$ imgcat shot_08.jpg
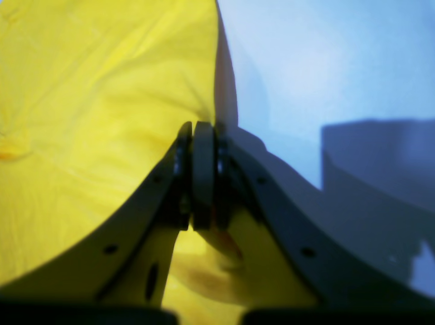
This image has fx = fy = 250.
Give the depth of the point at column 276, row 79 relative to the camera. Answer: roughly 4.4 inches
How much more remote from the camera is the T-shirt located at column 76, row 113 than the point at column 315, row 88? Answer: roughly 2.3 inches
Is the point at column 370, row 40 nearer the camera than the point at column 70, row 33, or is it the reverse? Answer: the point at column 370, row 40
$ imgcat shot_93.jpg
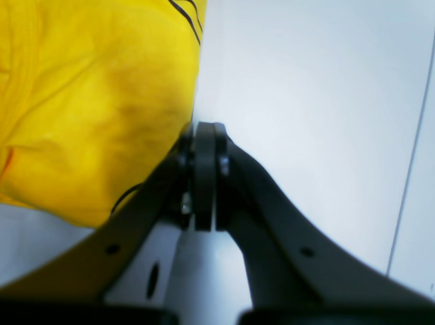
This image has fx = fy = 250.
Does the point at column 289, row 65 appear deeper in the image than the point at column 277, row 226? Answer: yes
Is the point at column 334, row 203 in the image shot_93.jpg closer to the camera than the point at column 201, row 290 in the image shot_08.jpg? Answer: no
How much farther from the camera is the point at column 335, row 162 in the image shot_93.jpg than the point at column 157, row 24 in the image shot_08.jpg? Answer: 1.8 inches
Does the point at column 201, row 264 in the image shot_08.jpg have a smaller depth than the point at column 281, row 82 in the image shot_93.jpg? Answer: yes
